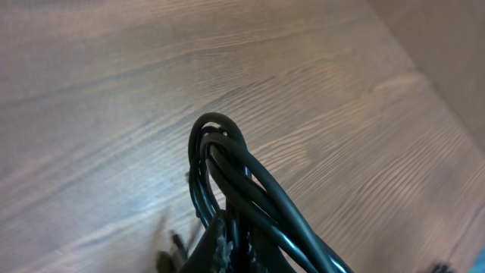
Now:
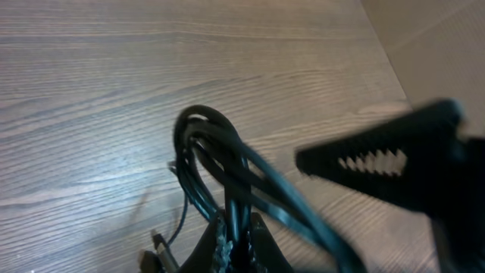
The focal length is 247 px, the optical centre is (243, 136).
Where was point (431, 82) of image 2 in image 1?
[440, 45]
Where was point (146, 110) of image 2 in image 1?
[179, 131]
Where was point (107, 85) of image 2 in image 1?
[140, 116]
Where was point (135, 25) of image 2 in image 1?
[151, 54]
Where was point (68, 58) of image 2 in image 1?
[101, 99]
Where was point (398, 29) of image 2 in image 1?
out of view
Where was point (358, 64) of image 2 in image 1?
[363, 43]
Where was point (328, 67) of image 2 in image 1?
[335, 53]
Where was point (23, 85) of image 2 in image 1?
[70, 132]
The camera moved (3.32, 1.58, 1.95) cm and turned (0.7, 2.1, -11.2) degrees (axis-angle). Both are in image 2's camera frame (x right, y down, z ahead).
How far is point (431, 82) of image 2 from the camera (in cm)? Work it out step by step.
Same point in image 1: (440, 45)
Lens distortion: small
With the camera's turn undone = (440, 45) rotated by (-0.7, -2.1, 11.2) degrees = (438, 89)
Disparity in x = 438 - 431 = 7 px, too small to triangulate
Depth ≈ 66.9 cm
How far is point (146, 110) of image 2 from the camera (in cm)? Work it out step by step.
Same point in image 1: (179, 131)
Lens distortion: small
With the camera's turn undone = (179, 131) rotated by (-0.7, -2.1, 11.2) degrees = (171, 121)
Disparity in x = 171 - 146 = 25 px
Pixels from centre = 171 - 243 = -72 px
Depth = (focal length × move right - pixels from centre × move ahead) / disparity = (247 × 3.32 - (-72) × 1.95) / 25 = (820.04 - (-140.4)) / 25 = 960.44 / 25 = 38.4 cm
